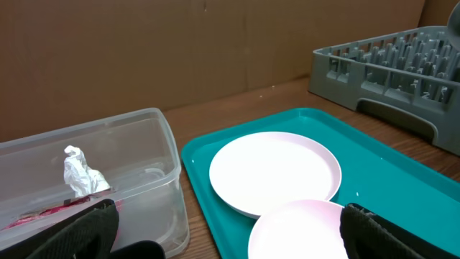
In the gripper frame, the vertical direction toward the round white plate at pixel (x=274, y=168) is down.
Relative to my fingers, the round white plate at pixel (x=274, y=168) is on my right.
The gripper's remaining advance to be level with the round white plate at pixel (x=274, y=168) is 23 cm.
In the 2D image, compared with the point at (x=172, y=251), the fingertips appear higher.
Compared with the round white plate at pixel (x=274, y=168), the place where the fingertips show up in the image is lower.
